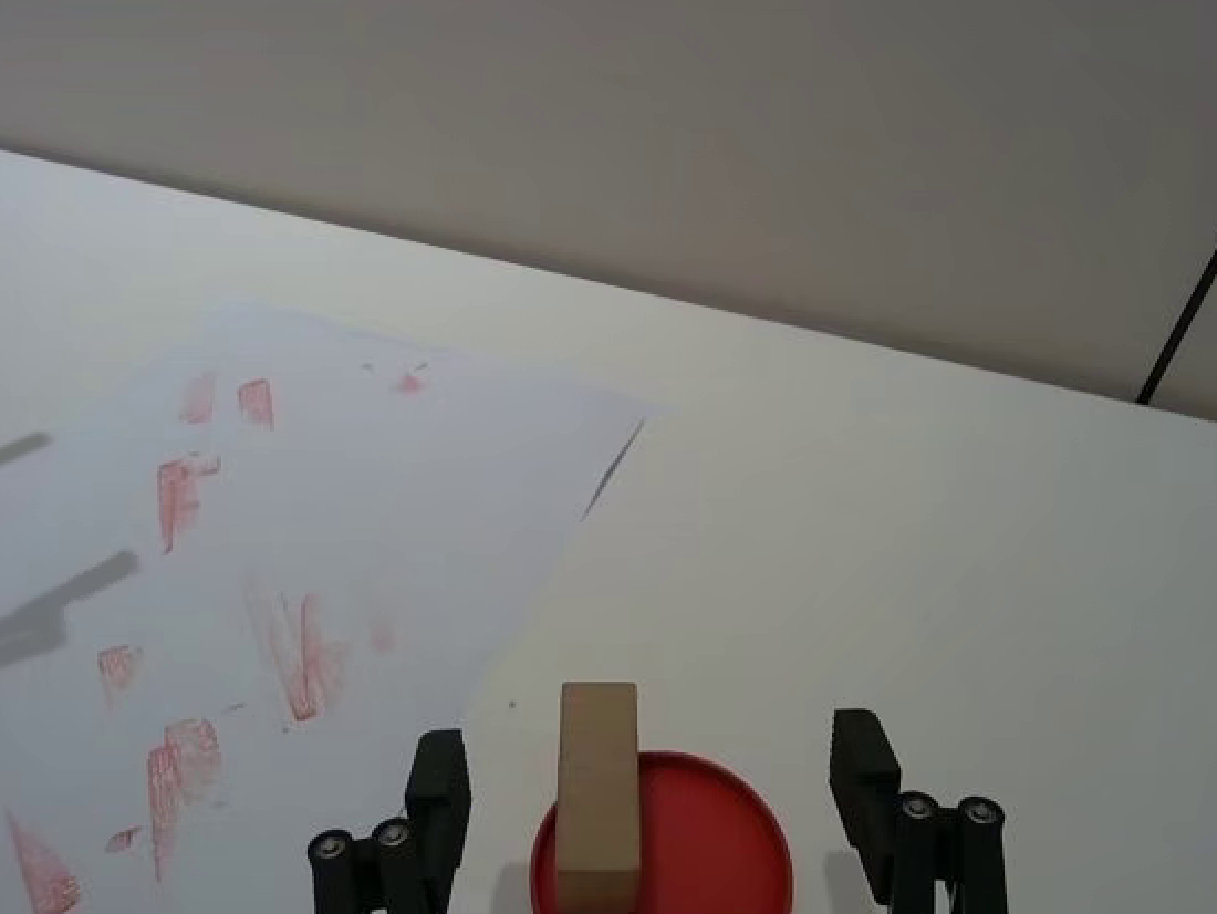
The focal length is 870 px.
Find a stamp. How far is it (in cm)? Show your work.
Pixel: (600, 800)
Endpoints: (556, 800), (640, 800)
Size in the image = 640 - 556 = 84 px
Physical size ≈ 1.9 cm
Distance = focal length · physical size / size in the image = 870 · 1.9 / 84 = 19.7 cm
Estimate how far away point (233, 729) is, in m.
0.25
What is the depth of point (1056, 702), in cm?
25.8
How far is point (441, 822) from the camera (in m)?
0.16
